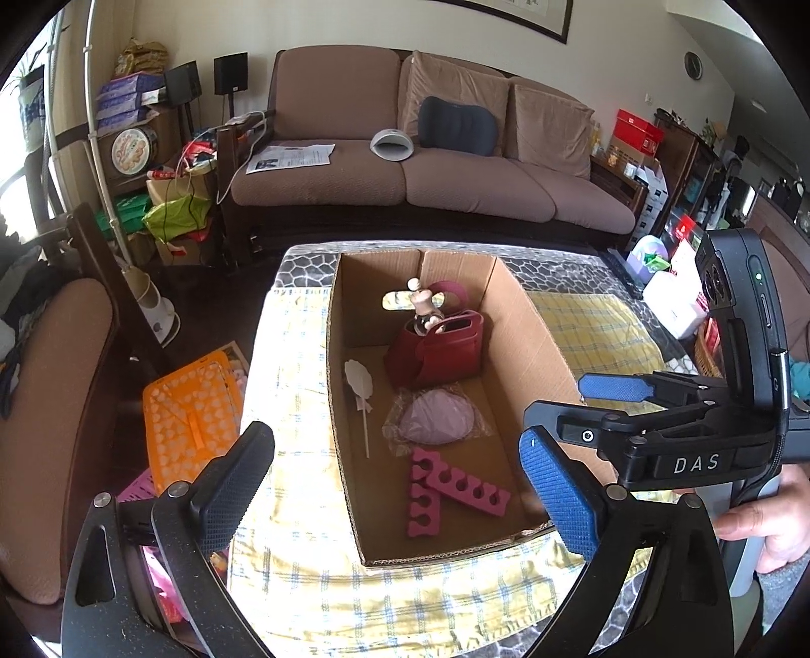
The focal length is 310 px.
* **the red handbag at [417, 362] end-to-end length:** 0.119m
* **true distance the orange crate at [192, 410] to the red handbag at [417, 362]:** 0.514m
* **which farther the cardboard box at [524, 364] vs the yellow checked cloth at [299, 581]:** The cardboard box
